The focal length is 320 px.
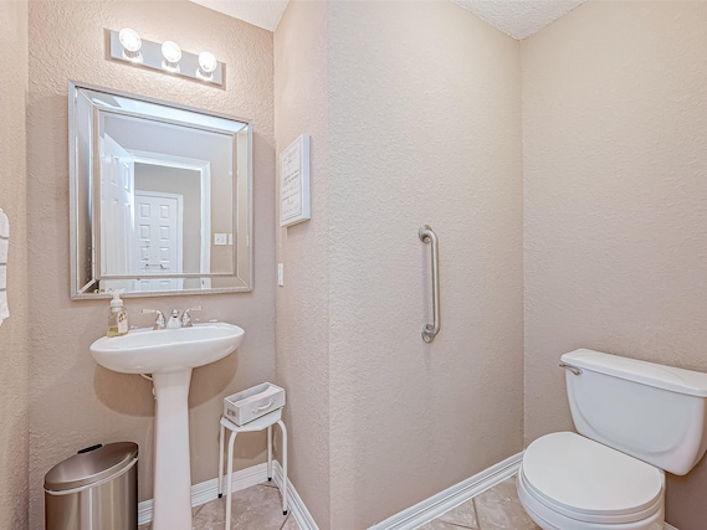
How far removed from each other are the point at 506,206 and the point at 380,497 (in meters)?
1.55

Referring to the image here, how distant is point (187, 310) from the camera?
149 centimetres

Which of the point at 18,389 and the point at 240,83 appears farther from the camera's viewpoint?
the point at 240,83

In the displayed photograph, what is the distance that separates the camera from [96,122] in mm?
1313

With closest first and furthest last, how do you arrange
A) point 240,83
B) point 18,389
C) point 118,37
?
point 18,389
point 118,37
point 240,83

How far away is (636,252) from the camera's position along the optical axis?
1466 mm

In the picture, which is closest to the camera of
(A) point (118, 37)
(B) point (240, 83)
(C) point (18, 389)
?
(C) point (18, 389)

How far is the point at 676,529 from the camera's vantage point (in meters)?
1.40

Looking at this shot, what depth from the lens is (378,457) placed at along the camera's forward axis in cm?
133

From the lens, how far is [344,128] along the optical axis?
1220 mm

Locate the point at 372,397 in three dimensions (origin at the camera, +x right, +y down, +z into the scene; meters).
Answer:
(0.07, 0.55, 1.31)

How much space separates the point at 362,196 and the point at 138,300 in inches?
44.2

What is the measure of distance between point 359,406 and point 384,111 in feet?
3.99

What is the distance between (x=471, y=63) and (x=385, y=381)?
1.60 m

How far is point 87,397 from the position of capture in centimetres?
131

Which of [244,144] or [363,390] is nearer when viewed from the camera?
[363,390]

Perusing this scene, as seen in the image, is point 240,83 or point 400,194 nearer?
point 400,194

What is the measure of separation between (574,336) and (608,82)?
1.23m

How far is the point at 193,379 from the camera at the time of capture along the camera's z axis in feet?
5.01

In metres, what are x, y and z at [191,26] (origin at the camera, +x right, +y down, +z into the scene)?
(-0.80, -1.18, 1.52)

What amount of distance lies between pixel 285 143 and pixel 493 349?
1.53 meters

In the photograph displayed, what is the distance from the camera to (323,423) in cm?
124

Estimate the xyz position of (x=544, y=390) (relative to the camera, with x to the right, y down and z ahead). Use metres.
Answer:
(1.04, 0.69, 1.80)
